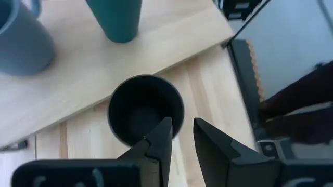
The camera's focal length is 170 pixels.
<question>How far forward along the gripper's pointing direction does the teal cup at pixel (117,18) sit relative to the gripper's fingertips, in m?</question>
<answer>Approximately 0.137 m.</answer>
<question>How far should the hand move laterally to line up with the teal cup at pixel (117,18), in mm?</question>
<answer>Maybe 75 mm left.</answer>
